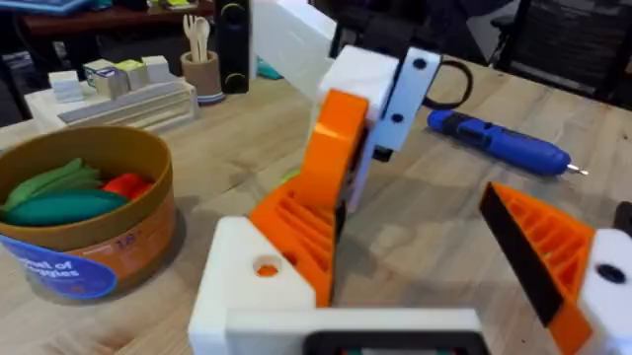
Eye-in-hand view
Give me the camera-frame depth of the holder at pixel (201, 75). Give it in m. 0.569 m from the camera.
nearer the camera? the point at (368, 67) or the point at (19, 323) The nearer one is the point at (368, 67).
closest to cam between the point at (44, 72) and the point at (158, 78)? The point at (158, 78) sits closer.
